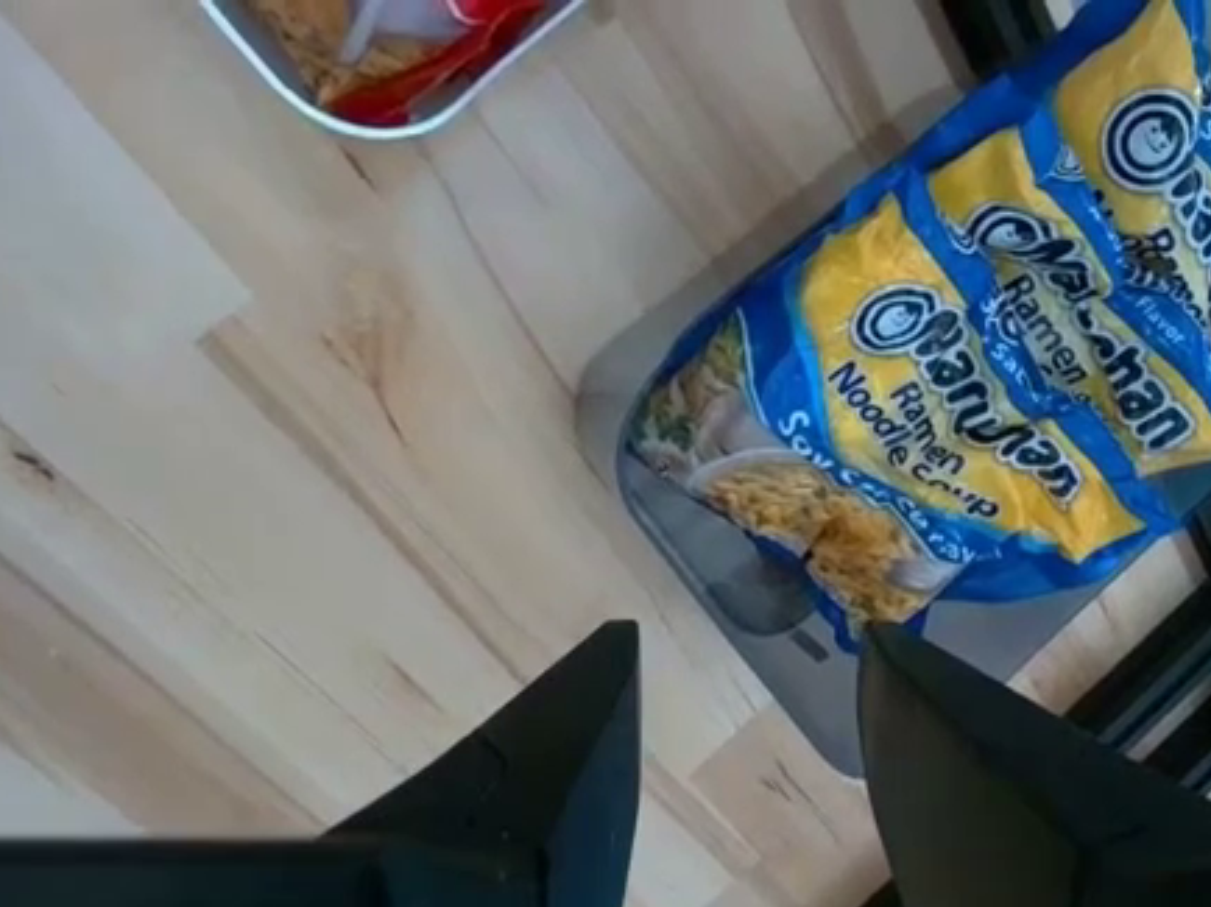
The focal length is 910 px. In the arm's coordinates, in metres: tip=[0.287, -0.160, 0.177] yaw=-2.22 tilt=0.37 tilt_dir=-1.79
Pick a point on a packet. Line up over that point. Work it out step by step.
Packet: at (1117, 347)
Spot straight below the gripper: (504, 448)
Error right in the image ≈ 0.151 m
Error up in the image ≈ 0.033 m
Image right, in the arm's axes = (cos(yaw), sin(yaw)) = (cos(-2.22), sin(-2.22)) = (-0.605, -0.797)
Image up, in the arm's axes = (-sin(yaw), cos(yaw)) = (0.797, -0.605)
Move = error right × image right + error up × image up = 0.151 × (-0.605, -0.797) + 0.033 × (0.797, -0.605) = (-0.065, -0.140) m
New position = tip + move = (0.287, -0.160) + (-0.065, -0.140) = (0.222, -0.300) m
Length of the move = √((-0.065)² + (-0.140)²) = 0.154 m
Lined up to begin with (within 0.02 m)? 0.154 ≥ 0.02, so no
